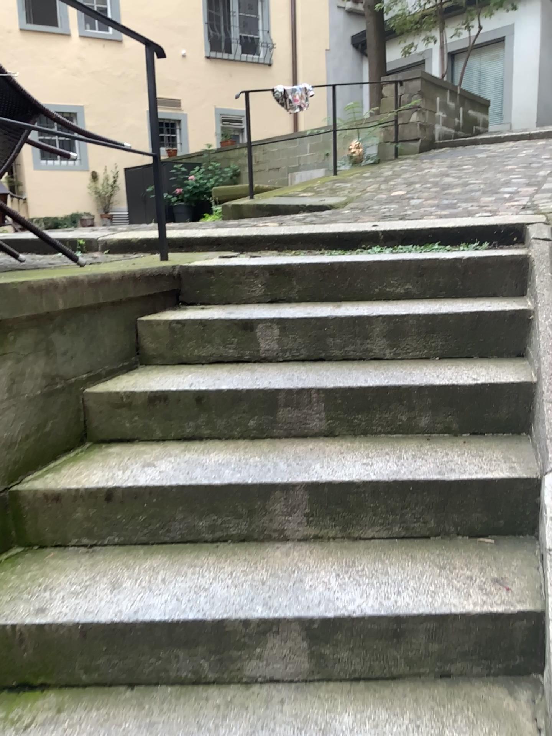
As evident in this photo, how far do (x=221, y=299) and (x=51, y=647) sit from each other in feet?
4.72

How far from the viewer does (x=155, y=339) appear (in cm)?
231

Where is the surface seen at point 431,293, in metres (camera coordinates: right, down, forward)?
(0.63, -0.27, 2.48)

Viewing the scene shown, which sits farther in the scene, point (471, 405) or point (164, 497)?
point (471, 405)

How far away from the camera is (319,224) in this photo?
317 centimetres

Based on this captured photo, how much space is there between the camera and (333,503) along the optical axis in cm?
173

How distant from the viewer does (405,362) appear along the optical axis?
219 cm

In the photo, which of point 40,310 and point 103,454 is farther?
point 103,454

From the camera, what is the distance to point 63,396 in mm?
1928

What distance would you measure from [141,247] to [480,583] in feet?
7.69

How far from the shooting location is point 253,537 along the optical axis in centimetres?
173

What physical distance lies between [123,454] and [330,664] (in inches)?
34.7

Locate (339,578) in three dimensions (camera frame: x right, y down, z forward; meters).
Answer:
(0.16, 0.54, 1.53)

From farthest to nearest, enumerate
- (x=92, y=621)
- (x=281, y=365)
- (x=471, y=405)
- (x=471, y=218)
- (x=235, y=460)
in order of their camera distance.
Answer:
(x=471, y=218), (x=281, y=365), (x=471, y=405), (x=235, y=460), (x=92, y=621)

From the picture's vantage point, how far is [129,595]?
4.89 ft

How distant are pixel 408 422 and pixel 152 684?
1.06 m

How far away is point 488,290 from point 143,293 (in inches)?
53.6

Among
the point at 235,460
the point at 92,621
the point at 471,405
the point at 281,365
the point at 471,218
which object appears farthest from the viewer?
the point at 471,218

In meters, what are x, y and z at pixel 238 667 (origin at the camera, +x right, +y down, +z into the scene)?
(-0.09, 0.72, 1.45)

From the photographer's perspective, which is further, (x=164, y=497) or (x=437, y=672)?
(x=164, y=497)

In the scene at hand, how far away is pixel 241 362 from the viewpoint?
227cm

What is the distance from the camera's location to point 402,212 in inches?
131

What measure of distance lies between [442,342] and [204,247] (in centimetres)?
131
